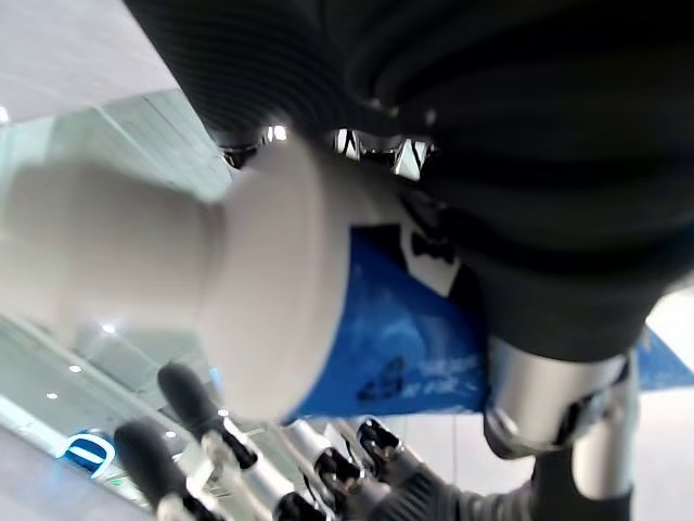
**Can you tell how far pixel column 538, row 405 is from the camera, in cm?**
8.6

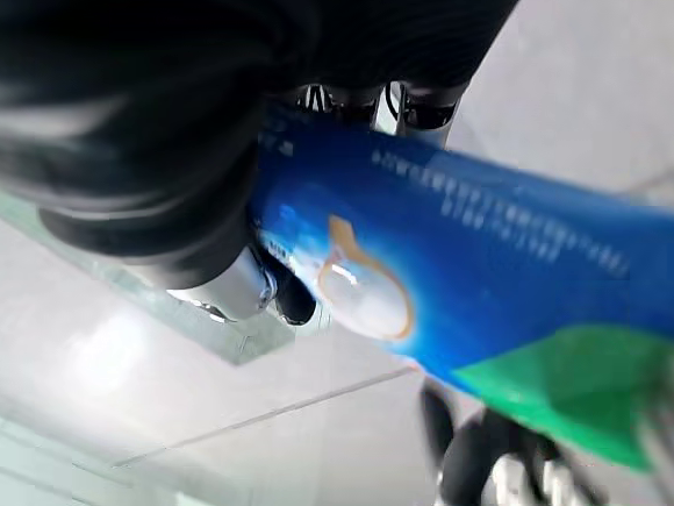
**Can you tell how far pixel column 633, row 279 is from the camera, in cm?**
9.4

